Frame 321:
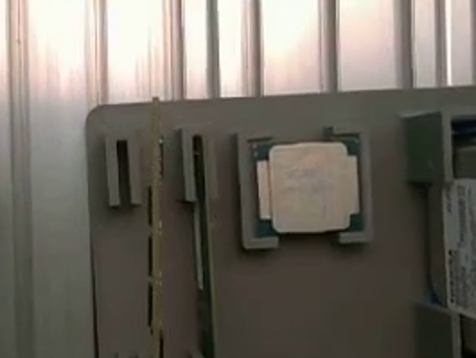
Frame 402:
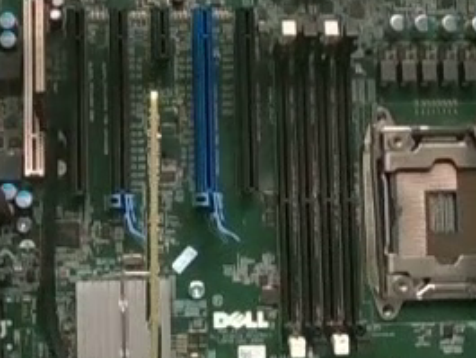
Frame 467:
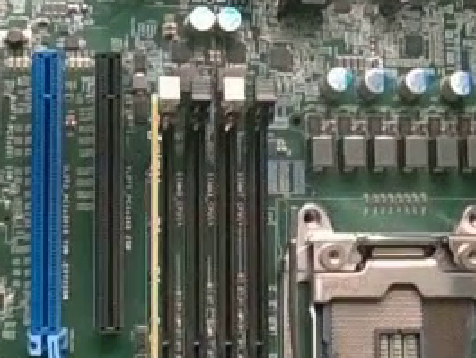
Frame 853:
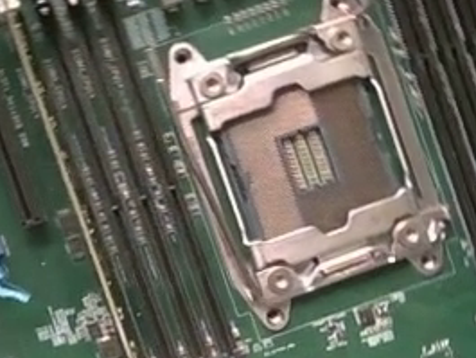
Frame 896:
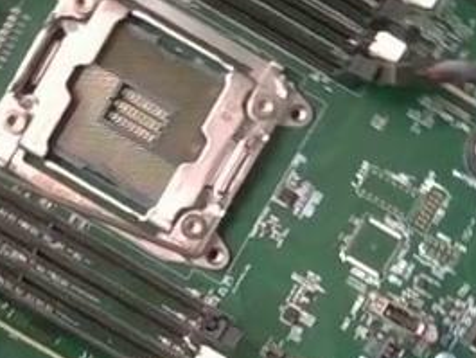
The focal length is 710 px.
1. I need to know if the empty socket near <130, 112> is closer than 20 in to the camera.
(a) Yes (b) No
a
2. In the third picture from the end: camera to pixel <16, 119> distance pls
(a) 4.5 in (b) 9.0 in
b
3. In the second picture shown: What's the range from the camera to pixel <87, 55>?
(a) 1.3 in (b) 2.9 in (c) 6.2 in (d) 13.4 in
d
